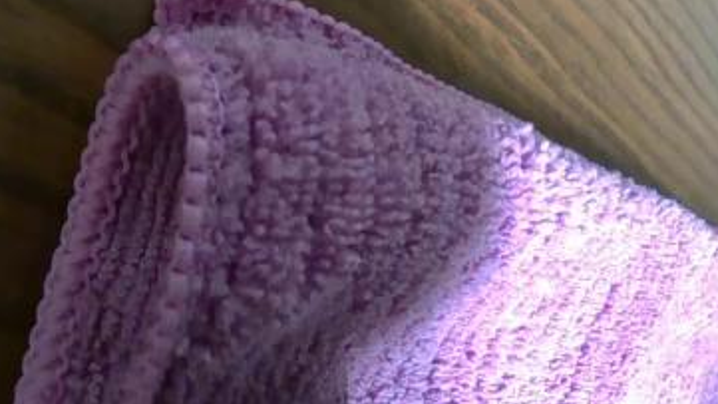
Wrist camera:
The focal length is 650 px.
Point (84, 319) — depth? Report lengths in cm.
Around 7.1 cm.
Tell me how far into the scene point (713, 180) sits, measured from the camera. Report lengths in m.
It's 0.227 m away.
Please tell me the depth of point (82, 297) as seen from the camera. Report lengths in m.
Maybe 0.071 m.
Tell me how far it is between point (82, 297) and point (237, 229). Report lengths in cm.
Around 2.0 cm.
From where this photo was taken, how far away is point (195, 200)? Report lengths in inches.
About 2.8 in from the camera.
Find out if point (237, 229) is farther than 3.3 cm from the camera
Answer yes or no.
Yes
